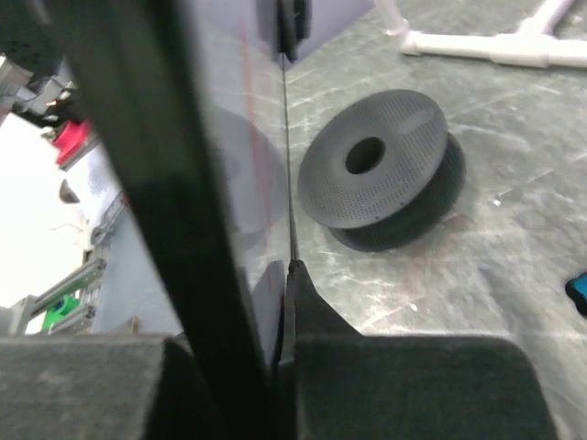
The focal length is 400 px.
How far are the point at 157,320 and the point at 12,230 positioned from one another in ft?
8.629

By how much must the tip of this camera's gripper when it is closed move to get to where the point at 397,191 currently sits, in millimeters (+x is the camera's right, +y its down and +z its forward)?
(114, -49, 273)

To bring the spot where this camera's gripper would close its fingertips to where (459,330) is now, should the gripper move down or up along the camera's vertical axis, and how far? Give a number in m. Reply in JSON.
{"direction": "down", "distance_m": 0.089}

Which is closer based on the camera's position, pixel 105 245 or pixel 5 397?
pixel 5 397

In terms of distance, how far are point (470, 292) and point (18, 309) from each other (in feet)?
3.370

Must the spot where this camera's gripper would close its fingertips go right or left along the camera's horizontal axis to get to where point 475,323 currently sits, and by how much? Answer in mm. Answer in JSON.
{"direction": "right", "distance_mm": 178}

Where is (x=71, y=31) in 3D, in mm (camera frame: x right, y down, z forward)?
(-20, -17, 36)

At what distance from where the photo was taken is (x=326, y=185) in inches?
19.51

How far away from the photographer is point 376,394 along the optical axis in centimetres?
3.2

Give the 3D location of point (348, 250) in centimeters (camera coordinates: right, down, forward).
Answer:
(7.1, 4.0, 51.4)

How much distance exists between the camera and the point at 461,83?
1.738 ft

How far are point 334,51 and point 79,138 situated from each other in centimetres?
111.2

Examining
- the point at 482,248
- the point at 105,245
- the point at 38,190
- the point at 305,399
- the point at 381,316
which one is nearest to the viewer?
the point at 305,399

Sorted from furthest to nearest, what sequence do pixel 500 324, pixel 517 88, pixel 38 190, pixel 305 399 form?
pixel 38 190, pixel 517 88, pixel 500 324, pixel 305 399

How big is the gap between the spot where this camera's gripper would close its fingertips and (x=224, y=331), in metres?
0.097

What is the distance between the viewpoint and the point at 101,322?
2.643 ft

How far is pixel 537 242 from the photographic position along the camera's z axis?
14.83 inches

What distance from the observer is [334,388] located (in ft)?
0.106

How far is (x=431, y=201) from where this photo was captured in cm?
47.1

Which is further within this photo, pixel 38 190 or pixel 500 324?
pixel 38 190

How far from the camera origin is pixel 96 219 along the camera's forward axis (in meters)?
1.095

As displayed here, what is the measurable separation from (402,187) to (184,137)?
402mm

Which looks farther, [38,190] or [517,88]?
[38,190]

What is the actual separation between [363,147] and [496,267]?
21.0 cm

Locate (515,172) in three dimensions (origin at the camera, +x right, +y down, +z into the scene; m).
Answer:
(0.241, -0.051, 0.424)

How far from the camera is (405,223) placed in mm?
478

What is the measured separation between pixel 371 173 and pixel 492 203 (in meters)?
0.135
